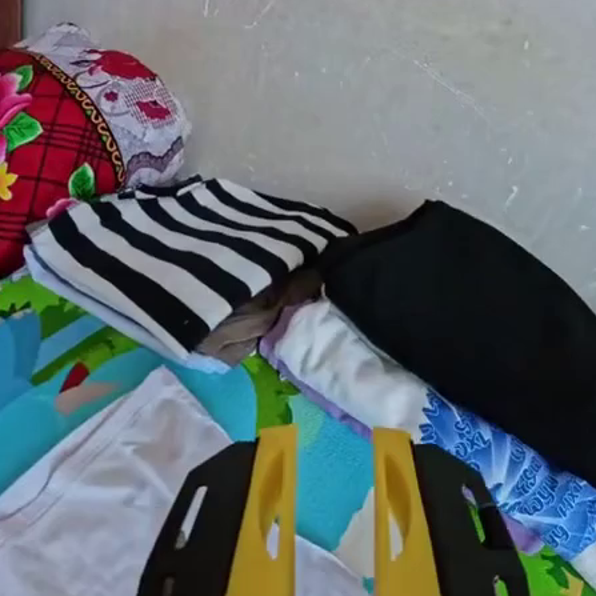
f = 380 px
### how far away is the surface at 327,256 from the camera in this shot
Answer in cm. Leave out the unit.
41.8

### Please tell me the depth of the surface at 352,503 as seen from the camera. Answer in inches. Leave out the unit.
13.5

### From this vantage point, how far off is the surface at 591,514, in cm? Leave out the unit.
24.4

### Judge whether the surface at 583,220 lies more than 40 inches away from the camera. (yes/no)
No.

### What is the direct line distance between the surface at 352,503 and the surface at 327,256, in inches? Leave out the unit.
10.5

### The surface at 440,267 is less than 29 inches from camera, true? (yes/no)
Yes.

